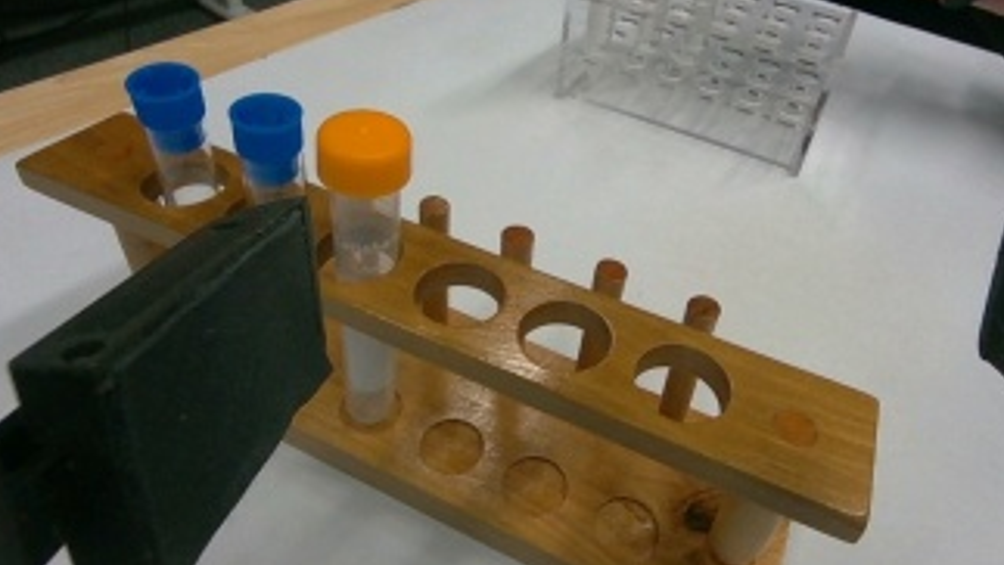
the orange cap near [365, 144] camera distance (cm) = 15
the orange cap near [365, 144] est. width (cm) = 2
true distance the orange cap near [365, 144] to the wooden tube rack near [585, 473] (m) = 0.13
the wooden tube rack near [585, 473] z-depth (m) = 0.21
